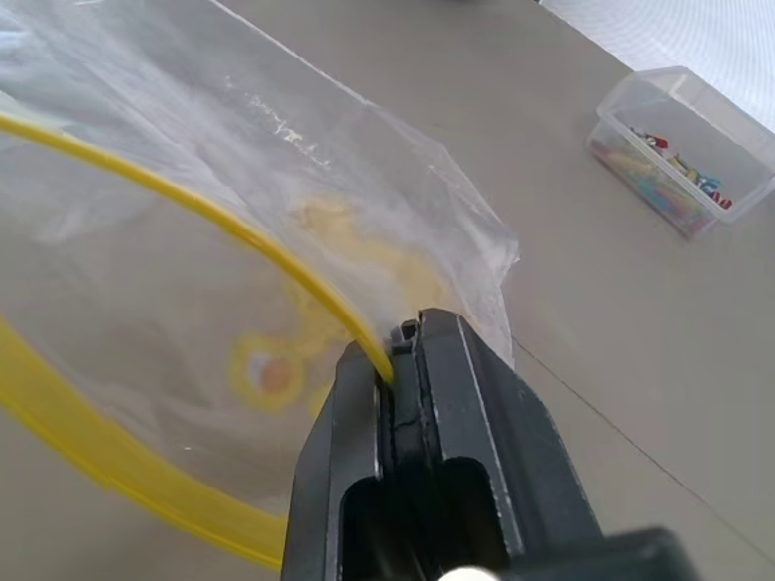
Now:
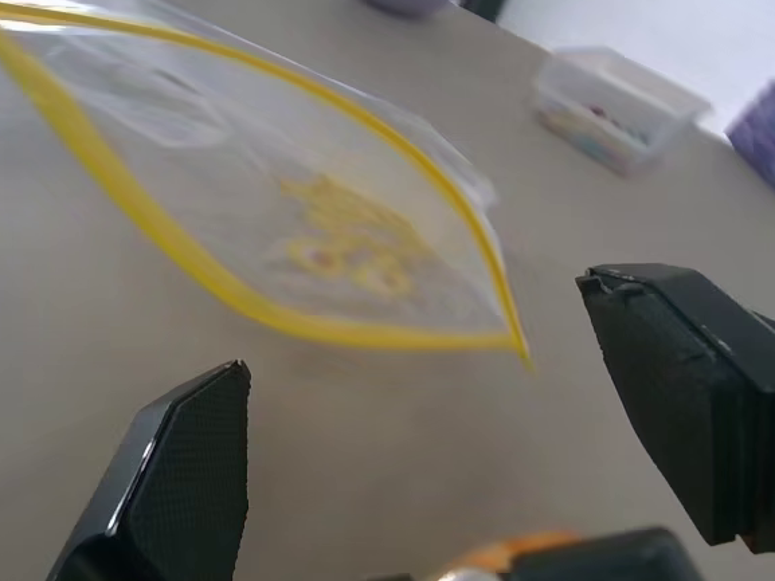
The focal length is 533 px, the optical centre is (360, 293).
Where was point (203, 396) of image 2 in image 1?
on the gripper
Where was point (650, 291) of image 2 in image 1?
on the gripper
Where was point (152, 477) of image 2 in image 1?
on the gripper
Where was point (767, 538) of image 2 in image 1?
on the gripper
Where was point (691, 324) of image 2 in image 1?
on the gripper
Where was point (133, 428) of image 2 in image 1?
on the gripper
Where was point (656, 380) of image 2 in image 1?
on the gripper
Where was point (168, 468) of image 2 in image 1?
on the gripper
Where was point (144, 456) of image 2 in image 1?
on the gripper
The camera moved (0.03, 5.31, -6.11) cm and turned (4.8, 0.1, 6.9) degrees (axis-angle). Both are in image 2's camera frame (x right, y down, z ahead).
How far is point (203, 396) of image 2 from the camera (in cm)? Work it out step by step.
Match in image 1: it moves with the camera, so can't triangulate
Estimated depth ≈ 8.9 cm
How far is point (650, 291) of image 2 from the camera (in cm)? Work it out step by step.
Match in image 1: it moves with the camera, so can't triangulate
Estimated depth ≈ 7.7 cm
